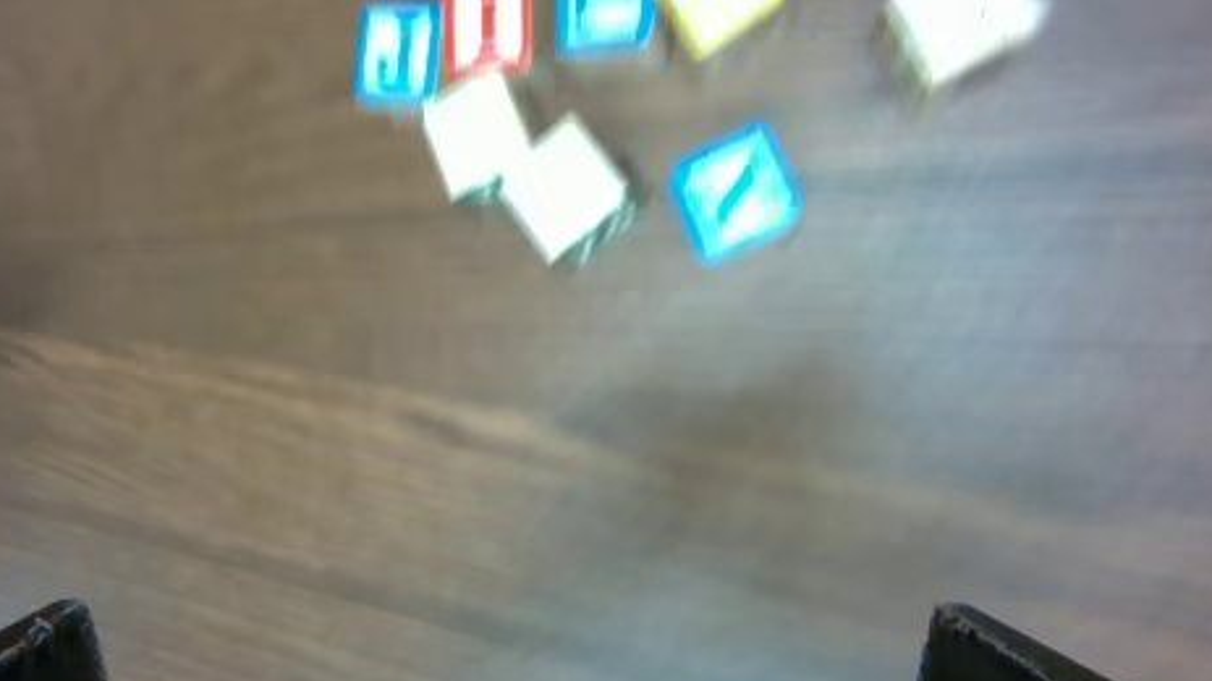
open gripper how much for the blue-faced block at 731,182 (cm)? Reply in plain English.
Around 3.2 centimetres across.
So how far away from us is the blue-faced block at 731,182 in this picture (cm)? Reply in plain English.
Depth: 24.4 centimetres.
